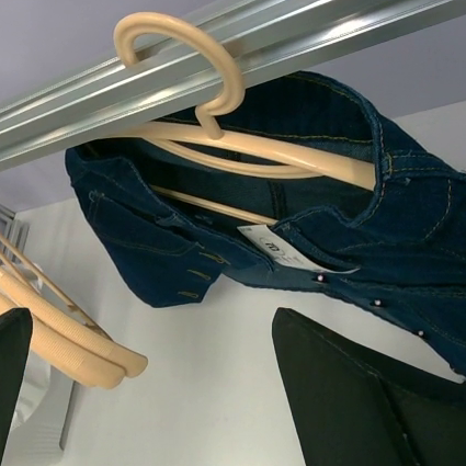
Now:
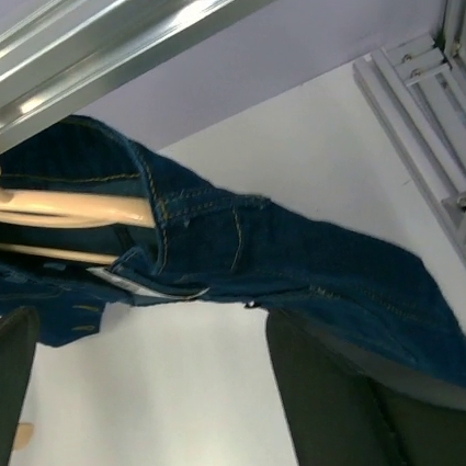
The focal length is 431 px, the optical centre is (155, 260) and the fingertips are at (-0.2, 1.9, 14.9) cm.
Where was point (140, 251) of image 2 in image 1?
[325, 209]
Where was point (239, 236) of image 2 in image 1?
[448, 206]
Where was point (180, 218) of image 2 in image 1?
[404, 174]
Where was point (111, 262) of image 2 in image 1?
[272, 222]
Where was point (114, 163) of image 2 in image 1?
[322, 124]
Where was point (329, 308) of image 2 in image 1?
out of view
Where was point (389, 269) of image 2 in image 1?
out of view
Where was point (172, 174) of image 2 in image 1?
[400, 136]
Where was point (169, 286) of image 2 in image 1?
[328, 255]
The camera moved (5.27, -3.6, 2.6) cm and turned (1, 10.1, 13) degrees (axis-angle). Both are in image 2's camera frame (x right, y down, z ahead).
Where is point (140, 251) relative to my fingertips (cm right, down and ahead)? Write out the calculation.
In image 1: (325, 209)
Lens distortion: small
Corrected for the turn = (325, 209) rotated by (-1, -10.1, -13) degrees = (229, 192)
Disparity in x = 229 - 140 = 89 px
Pixels from centre = 229 - 155 = 74 px
Depth = (focal length * move right - pixels from centre * move ahead) / disparity = (431 * 5.27 - 74 * 2.6) / 89 = (2271.37 - 192.4) / 89 = 2078.97 / 89 = 23.4 cm
Right of the camera = (x - centre x) * depth / focal length = (140 - 155) * 23.4 / 431 = -0.8 cm
Down from the camera = (y - centre y) * depth / focal length = (251 - 260) * 23.4 / 431 = -0.5 cm
From the fingertips = (right, down, depth) - fingertips = (-0.8, -0.5, 23.4) - (-0.2, 1.9, 14.9) = (-0.6, -2.4, 8.5) cm
Would closing now pinch that exact spot? no
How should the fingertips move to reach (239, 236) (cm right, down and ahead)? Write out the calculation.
In image 1: (448, 206)
Lens distortion: small
Corrected for the turn = (448, 206) rotated by (-1, -10.1, -13) degrees = (331, 168)
Disparity in x = 331 - 239 = 92 px
Pixels from centre = 331 - 155 = 176 px
Depth = (focal length * move right - pixels from centre * move ahead) / disparity = (431 * 5.27 - 176 * 2.6) / 92 = (2271.37 - 457.6) / 92 = 1813.77 / 92 = 19.7 cm
Right of the camera = (x - centre x) * depth / focal length = (239 - 155) * 19.7 / 431 = 3.8 cm
Down from the camera = (y - centre y) * depth / focal length = (236 - 260) * 19.7 / 431 = -1.1 cm
From the fingertips = (right, down, depth) - fingertips = (3.8, -1.1, 19.7) - (-0.2, 1.9, 14.9) = (4.0, -3.0, 4.8) cm
Would closing now pinch that exact spot? no
